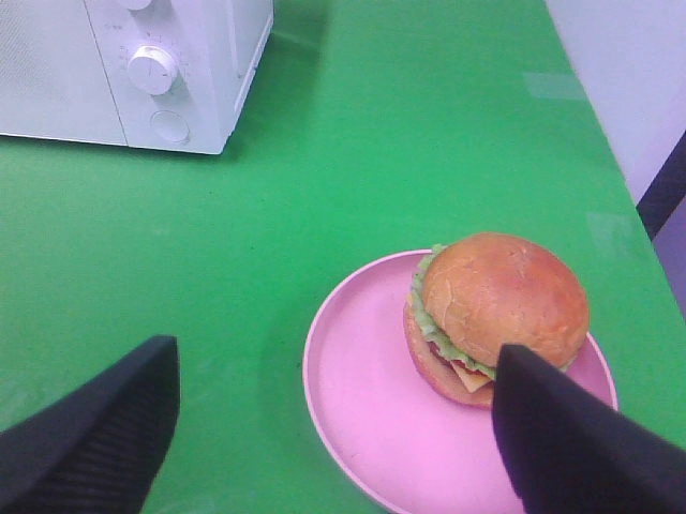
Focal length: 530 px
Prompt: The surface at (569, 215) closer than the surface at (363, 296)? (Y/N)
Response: N

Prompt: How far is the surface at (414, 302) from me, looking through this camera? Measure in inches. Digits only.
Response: 14

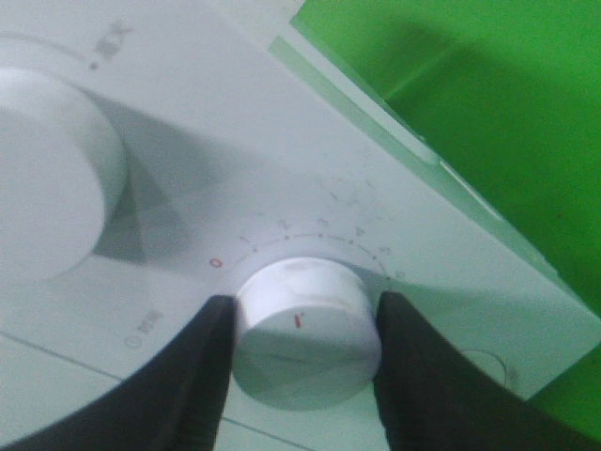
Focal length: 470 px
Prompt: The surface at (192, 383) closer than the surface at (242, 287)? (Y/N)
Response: Y

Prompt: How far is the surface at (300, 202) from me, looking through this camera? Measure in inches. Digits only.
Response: 4

